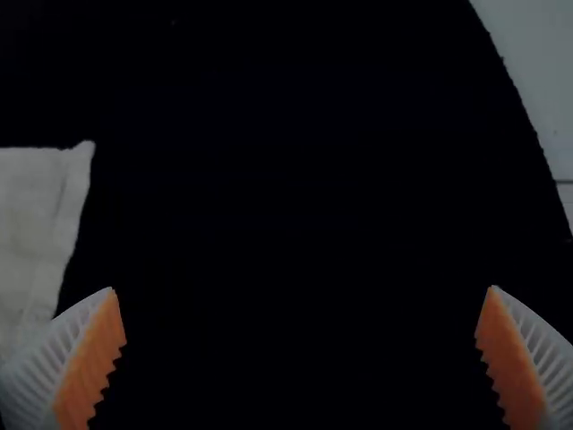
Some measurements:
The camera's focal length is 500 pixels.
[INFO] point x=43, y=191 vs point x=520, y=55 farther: Point x=520, y=55
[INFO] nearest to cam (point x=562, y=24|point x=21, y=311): Point x=21, y=311
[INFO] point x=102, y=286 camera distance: 233 millimetres
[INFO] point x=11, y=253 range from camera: 239 millimetres
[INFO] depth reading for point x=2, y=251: 239 millimetres
